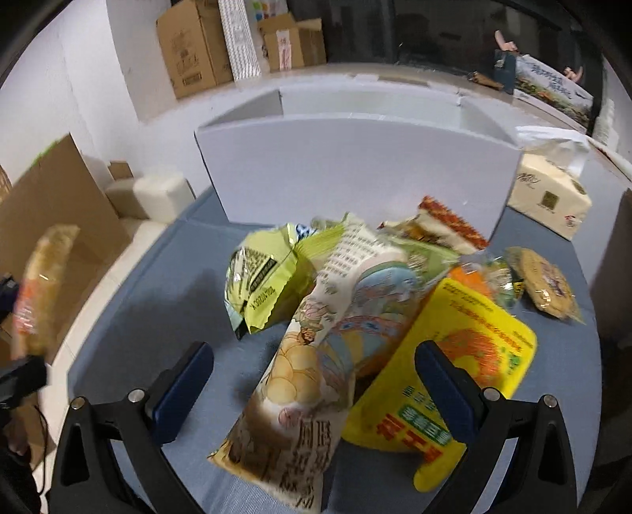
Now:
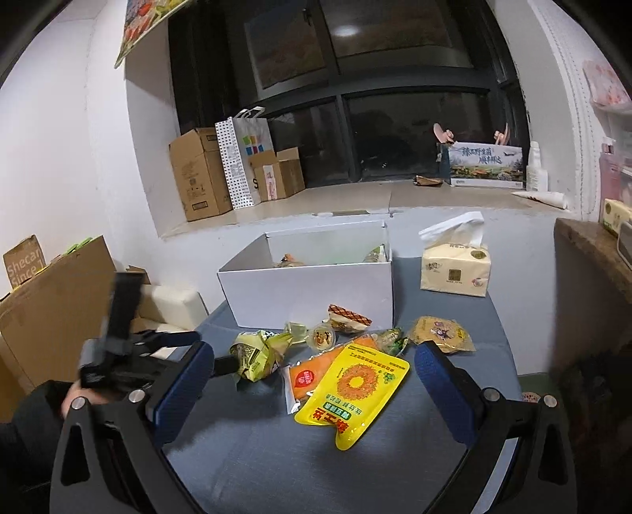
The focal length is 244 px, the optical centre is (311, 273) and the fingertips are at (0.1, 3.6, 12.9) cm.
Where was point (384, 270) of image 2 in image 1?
[509, 158]
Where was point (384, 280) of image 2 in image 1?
[504, 175]
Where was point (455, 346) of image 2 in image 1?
[568, 311]
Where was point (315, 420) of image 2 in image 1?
[381, 441]
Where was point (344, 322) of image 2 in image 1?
[440, 235]
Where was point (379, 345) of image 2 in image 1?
[489, 289]
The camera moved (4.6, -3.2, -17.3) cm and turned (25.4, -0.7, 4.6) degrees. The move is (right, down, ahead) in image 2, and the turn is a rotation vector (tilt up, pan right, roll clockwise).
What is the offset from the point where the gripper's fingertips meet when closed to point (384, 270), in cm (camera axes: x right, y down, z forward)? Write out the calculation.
Same point in image 1: (509, 158)
Lens distortion: too large to triangulate
Depth ~ 31.8 cm
Right of the camera ~ 9.9 cm
Down from the camera ~ -0.5 cm
From the fingertips = (right, down, depth) - fingertips = (9.9, -0.5, 31.8) - (0.1, 3.6, 12.9) = (9.8, -4.1, 18.9) cm
Would the fingertips close on that exact spot? no
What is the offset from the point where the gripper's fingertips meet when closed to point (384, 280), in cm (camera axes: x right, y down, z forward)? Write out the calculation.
Same point in image 1: (504, 175)
Lens distortion: too large to triangulate
Depth ~ 32.5 cm
Right of the camera ~ 10.1 cm
Down from the camera ~ 0.9 cm
From the fingertips = (right, down, depth) - fingertips = (10.1, 0.9, 32.5) - (0.1, 3.6, 12.9) = (10.0, -2.7, 19.6) cm
Would the fingertips close on that exact spot? no
